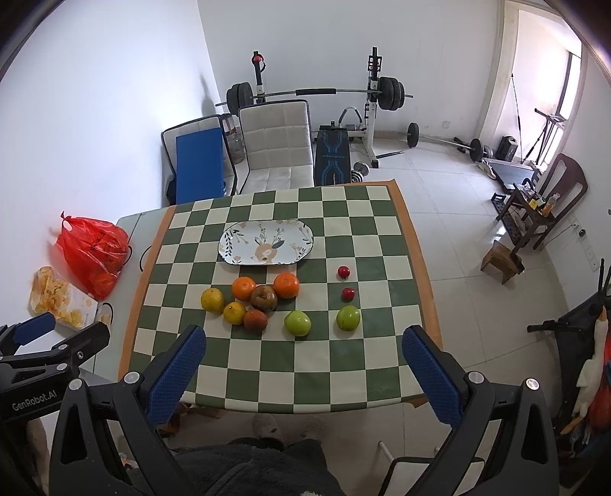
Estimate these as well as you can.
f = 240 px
Claim one: the plate at column 251, row 242 is bigger than the brown apple at column 264, row 298. Claim two: the brown apple at column 264, row 298 is bigger than the plate at column 251, row 242. Which claim is true, claim one or claim two?
(A) claim one
(B) claim two

A

If you kept only the pixel columns with index below width / 2, would the part of the red plastic bag at column 105, row 245 still be visible?
(A) no
(B) yes

B

